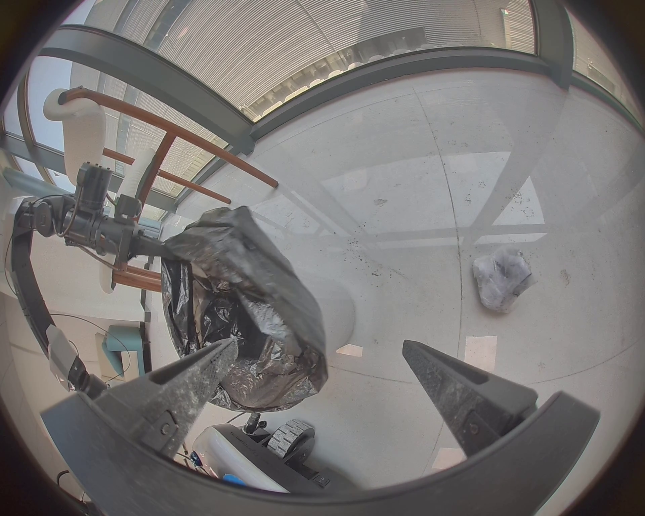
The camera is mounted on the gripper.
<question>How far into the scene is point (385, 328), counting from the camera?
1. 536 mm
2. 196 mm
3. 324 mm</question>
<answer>3. 324 mm</answer>
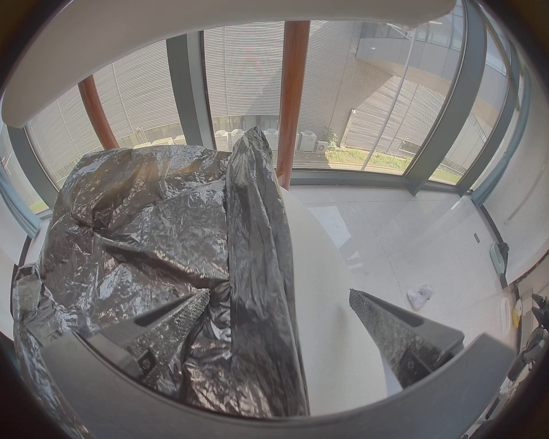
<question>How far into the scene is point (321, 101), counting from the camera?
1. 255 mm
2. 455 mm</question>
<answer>2. 455 mm</answer>
